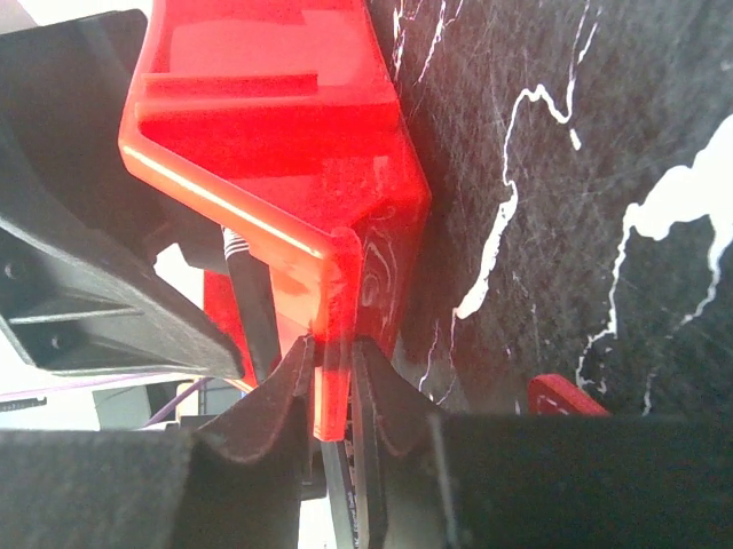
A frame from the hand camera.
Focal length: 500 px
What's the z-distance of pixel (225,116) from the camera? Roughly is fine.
13 cm
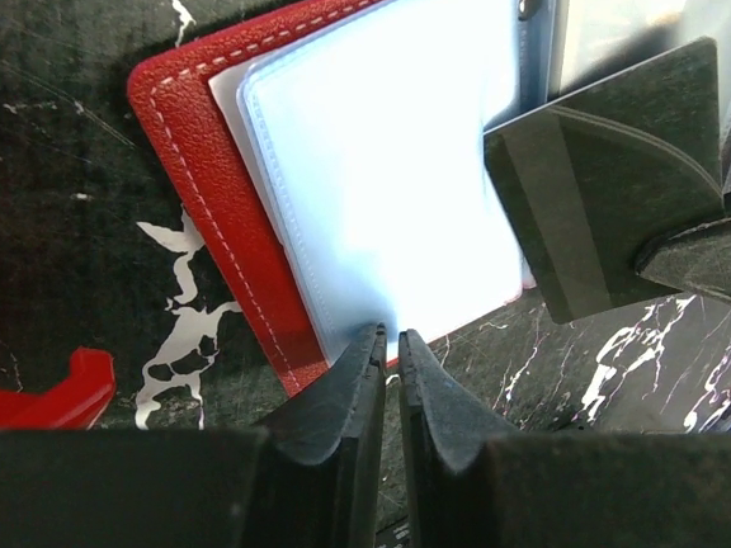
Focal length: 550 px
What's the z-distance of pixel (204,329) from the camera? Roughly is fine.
13 cm
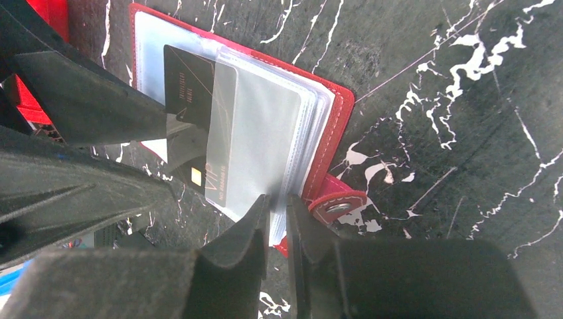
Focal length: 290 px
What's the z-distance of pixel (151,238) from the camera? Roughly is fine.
29 cm
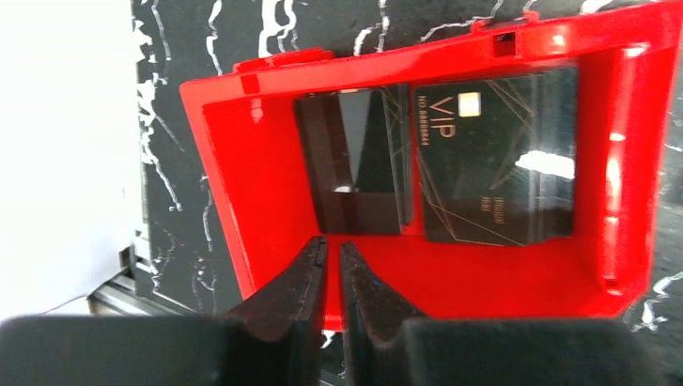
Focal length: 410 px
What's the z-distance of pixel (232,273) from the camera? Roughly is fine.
31 cm
